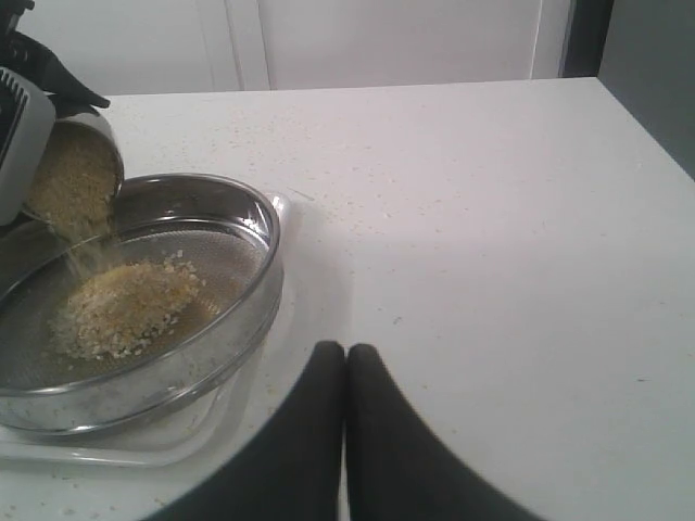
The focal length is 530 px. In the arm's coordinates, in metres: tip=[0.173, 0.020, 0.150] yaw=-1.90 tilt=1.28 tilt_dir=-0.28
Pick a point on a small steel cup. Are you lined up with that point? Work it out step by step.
Small steel cup: pixel (76, 163)
Going straight down, the gripper lands: below the picture
Error right in the picture ≈ -0.169 m
Error up in the picture ≈ 0.212 m
Picture right, in the arm's axes = (cos(yaw), sin(yaw)) = (cos(-1.90), sin(-1.90)) = (-0.323, -0.946)
Picture up, in the arm's axes = (-sin(yaw), cos(yaw)) = (0.946, -0.323)
Move = error right · picture right + error up · picture up = -0.169 · (-0.323, -0.946) + 0.212 · (0.946, -0.323) = (0.255, 0.091) m
Goal = tip + move = (0.173, 0.020) + (0.255, 0.091) = (0.428, 0.111) m
Distance to move = √(0.255² + 0.091²) = 0.271 m
Lined up (within 0.02 m)? 0.271 ≥ 0.02, so no
